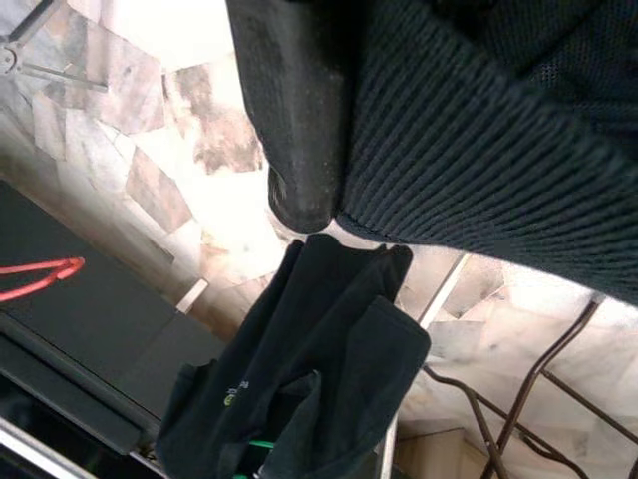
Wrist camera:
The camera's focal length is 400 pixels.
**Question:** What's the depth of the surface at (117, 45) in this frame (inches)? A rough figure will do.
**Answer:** 41

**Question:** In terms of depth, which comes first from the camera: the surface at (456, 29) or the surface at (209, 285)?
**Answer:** surface at (456, 29)

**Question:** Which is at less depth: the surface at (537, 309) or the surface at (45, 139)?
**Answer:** surface at (537, 309)

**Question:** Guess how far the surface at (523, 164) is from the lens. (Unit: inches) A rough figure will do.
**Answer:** 3

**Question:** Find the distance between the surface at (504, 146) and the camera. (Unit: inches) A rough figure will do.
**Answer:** 3

